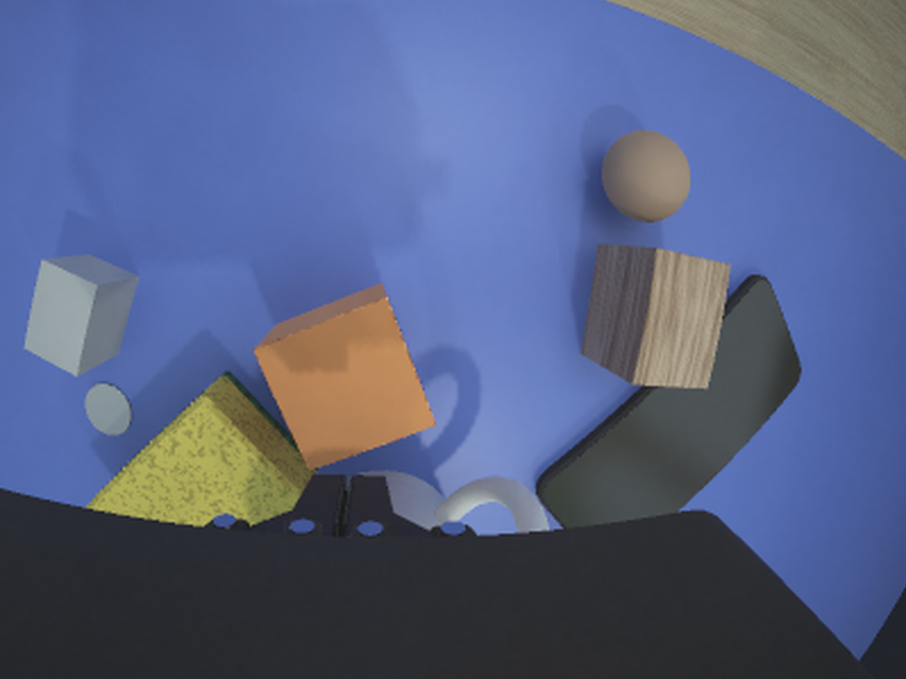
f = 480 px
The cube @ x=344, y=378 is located 4.7 cm from the end effector's fingertips.
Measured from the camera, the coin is 19.2 cm away.
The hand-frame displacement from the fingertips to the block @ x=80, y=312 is 10.3 cm left, 3.6 cm up and 4.8 cm forward.
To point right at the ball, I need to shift 10.2 cm right and 8.4 cm up.
